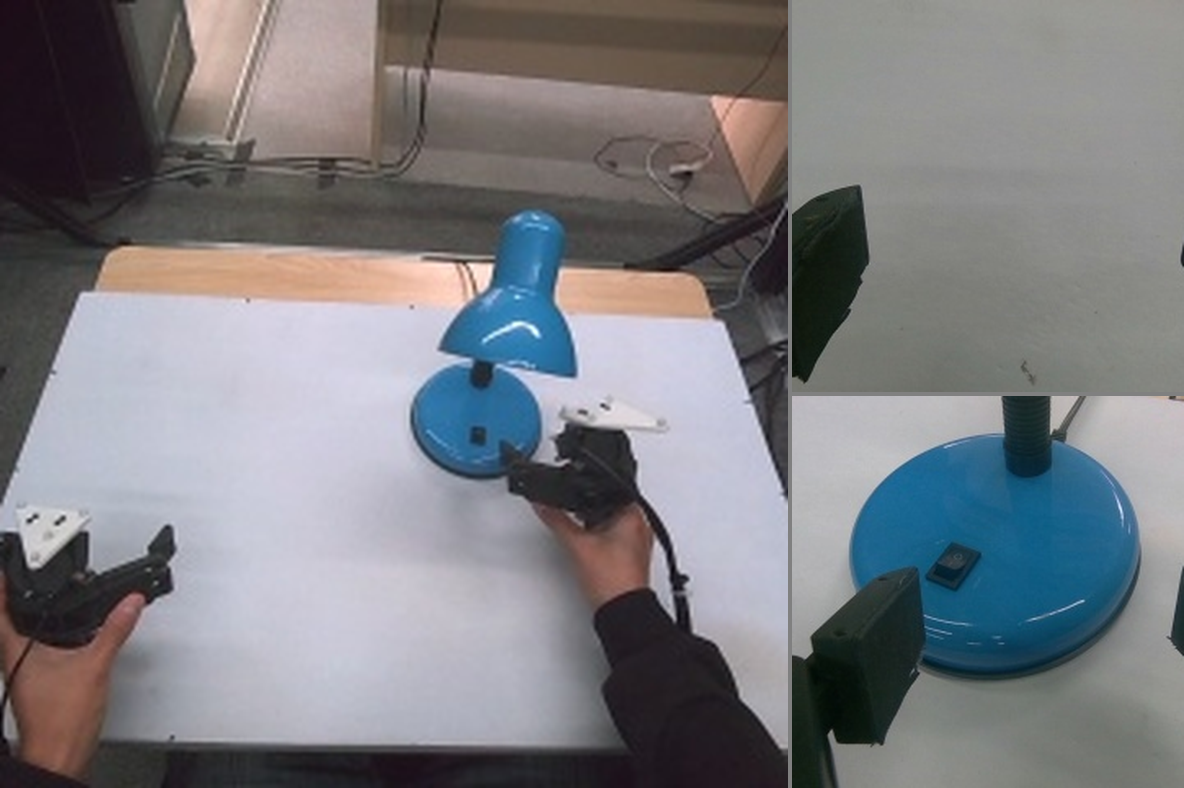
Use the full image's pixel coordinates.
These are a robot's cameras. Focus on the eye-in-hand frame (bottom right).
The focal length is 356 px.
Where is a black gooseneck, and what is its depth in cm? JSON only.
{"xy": [1027, 427], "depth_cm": 16.1}
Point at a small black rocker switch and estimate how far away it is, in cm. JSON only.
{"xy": [954, 565], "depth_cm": 14.8}
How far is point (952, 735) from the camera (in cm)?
13.7
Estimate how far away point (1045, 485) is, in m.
0.176
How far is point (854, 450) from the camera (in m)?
0.236
